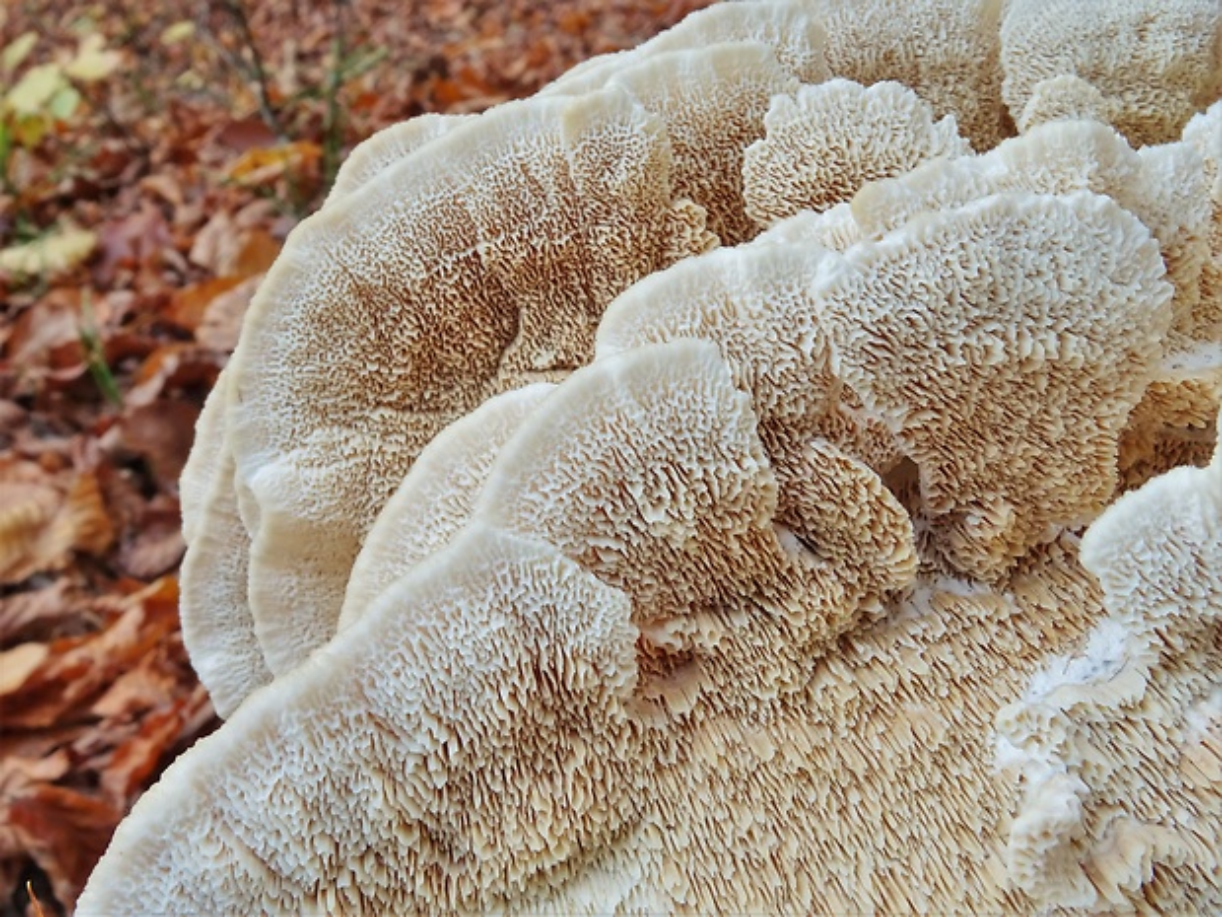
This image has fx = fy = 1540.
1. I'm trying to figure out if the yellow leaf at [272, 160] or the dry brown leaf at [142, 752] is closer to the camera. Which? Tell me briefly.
The dry brown leaf is nearer the lens.
